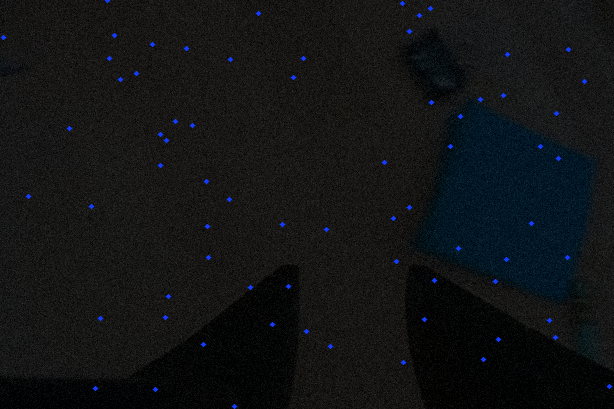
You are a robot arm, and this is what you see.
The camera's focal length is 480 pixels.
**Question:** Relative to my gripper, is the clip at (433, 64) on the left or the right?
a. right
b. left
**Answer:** a

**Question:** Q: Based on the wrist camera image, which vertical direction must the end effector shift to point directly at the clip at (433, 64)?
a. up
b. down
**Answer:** a

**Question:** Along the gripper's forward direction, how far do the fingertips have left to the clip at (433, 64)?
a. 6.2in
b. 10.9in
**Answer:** a

